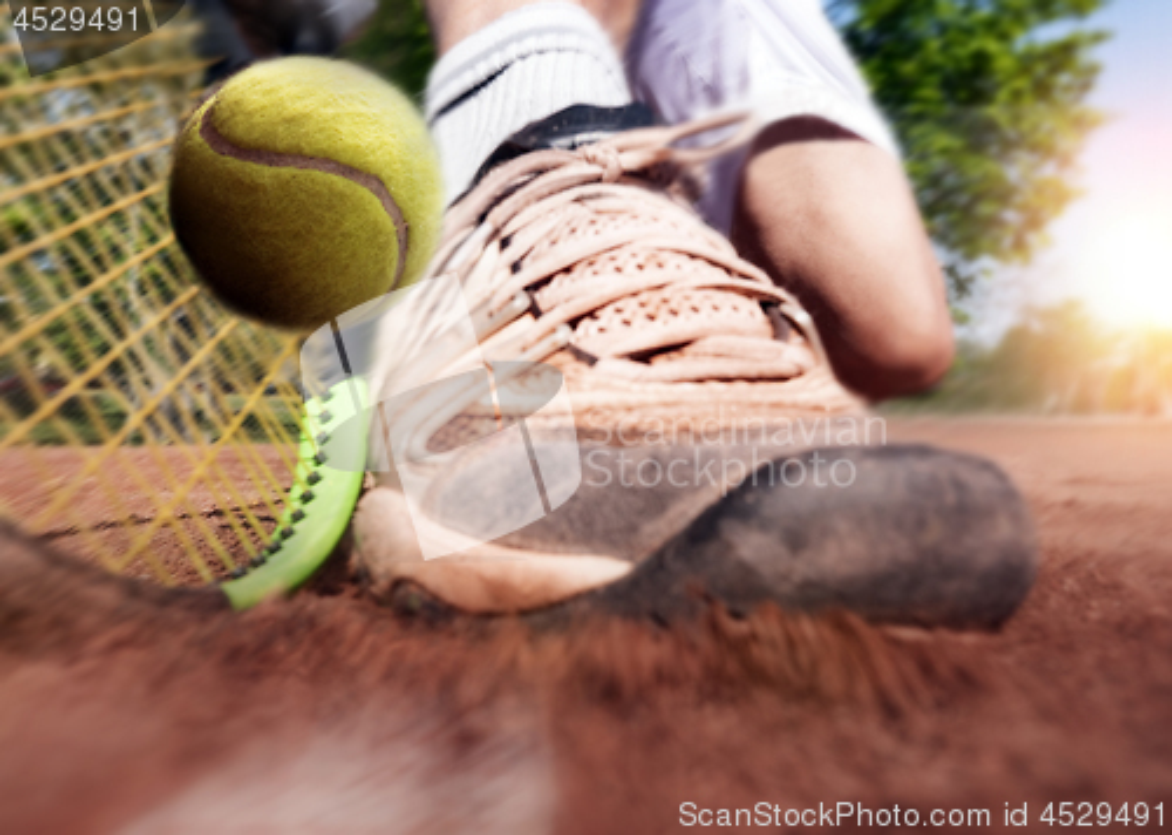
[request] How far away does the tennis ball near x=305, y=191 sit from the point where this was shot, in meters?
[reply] 0.242 meters
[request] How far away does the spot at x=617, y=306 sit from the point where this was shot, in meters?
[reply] 0.205 meters
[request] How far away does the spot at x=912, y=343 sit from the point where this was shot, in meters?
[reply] 0.291 meters
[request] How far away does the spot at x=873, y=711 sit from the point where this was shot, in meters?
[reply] 0.146 meters
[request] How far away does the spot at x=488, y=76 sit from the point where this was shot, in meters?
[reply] 0.245 meters
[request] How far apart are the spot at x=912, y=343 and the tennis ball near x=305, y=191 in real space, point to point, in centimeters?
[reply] 18.6 centimeters
